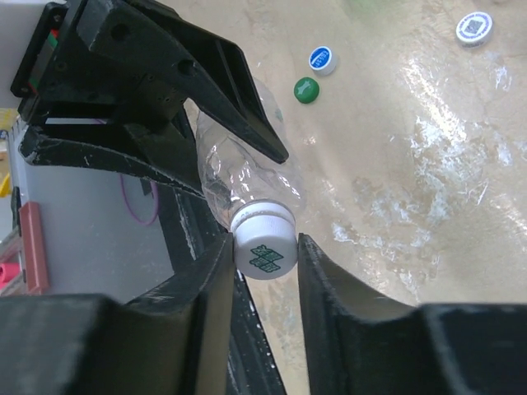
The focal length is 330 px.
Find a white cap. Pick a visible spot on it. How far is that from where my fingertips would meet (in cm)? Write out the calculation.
Where the fingertips would meet: at (266, 241), depth ≈ 14.9 cm
White cap: at (265, 251), depth ≈ 13.9 cm
Forward = object depth − fingertip depth = 13.9 − 14.9 = -1.0 cm
Right of the fingertips ≈ -0.1 cm
Down from the fingertips ≈ 0.3 cm
Straight-line distance = √(forward² + right² + down²) = √((-1.0)² + (-0.1)² + 0.3²) = 1.0 cm
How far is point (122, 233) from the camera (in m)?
0.554
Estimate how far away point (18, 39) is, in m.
0.134
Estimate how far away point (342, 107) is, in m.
0.372
